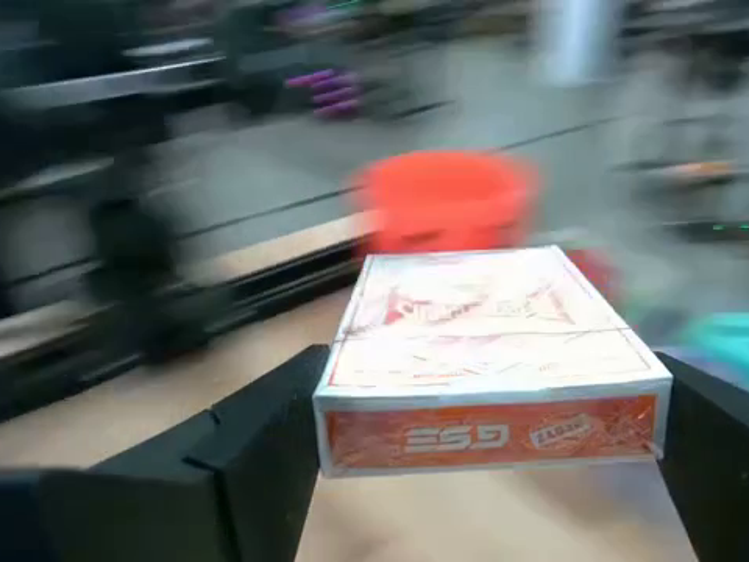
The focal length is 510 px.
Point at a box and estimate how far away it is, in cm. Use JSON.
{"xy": [492, 372], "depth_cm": 9.6}
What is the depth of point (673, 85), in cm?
343.4
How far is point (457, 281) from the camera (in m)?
0.14
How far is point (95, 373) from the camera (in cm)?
44.7
